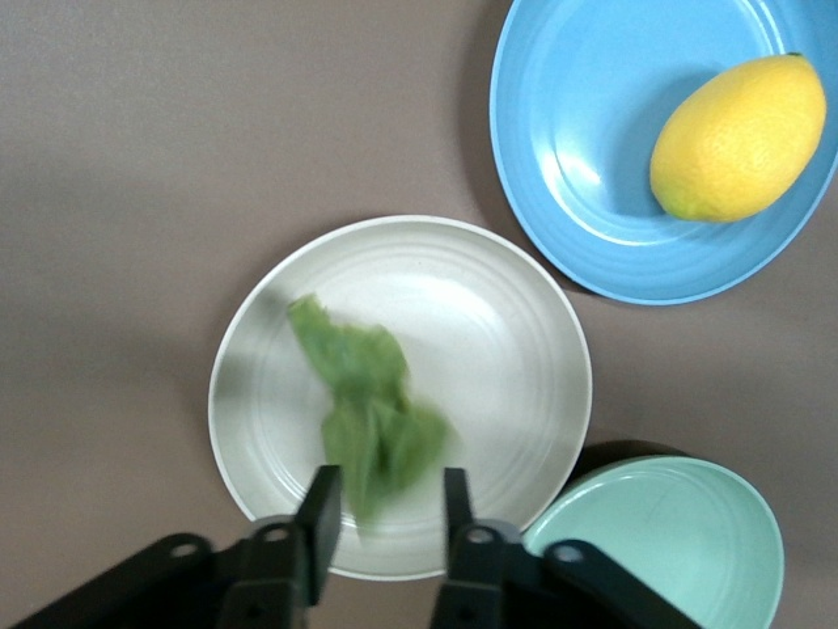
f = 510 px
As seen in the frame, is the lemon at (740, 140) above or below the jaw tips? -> In the frame, the lemon at (740, 140) is above the jaw tips.
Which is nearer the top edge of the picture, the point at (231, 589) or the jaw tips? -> The jaw tips are nearer the top of the picture than the point at (231, 589).
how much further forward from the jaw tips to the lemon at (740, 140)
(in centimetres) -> The lemon at (740, 140) is 7.1 centimetres ahead.
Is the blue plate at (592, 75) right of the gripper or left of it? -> Right.
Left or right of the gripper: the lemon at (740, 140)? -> Right, no doubt.
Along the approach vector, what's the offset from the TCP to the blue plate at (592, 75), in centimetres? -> 11.0 centimetres.
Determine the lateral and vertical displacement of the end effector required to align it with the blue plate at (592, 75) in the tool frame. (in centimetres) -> Move the gripper 9.7 centimetres to the right and 17.8 centimetres up.
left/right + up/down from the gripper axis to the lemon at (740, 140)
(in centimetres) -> Aligning the claw with the lemon at (740, 140) in the gripper's own frame takes 15.1 centimetres to the right and 13.6 centimetres up.
